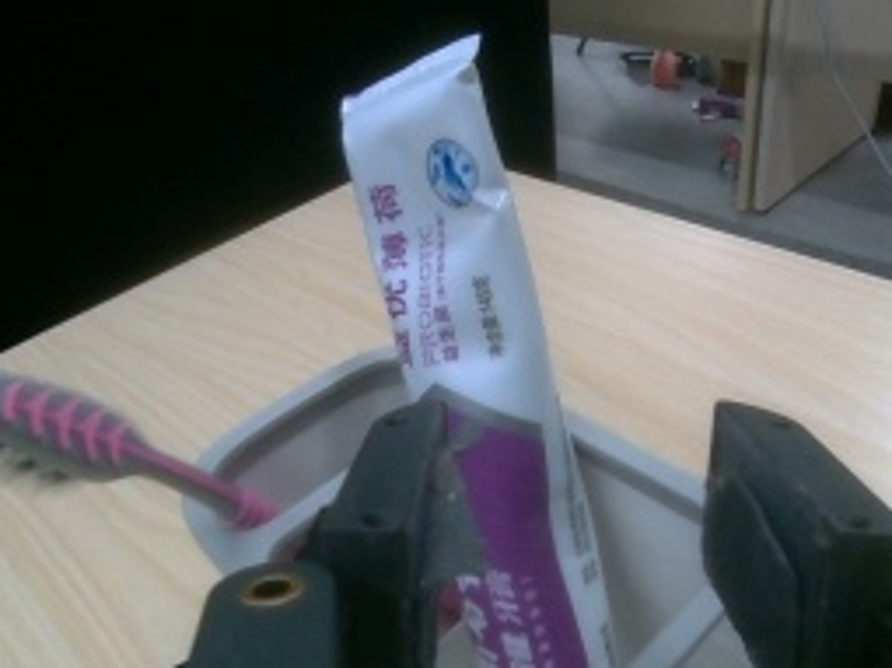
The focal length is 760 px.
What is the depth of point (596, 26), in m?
1.775
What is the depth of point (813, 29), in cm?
144.3
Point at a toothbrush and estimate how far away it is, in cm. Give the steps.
Position in the image: (33, 417)
Edges: (98, 479), (119, 416)
Span in pixels = √((119 - 98)² + (479 - 416)²) = 66 px
True span ≈ 1.1 cm
Depth = focal length × true span / span in pixels = 760 × 1.1 / 66 = 12.7 cm
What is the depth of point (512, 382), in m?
0.150
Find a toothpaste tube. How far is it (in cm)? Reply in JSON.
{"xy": [446, 243], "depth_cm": 14.8}
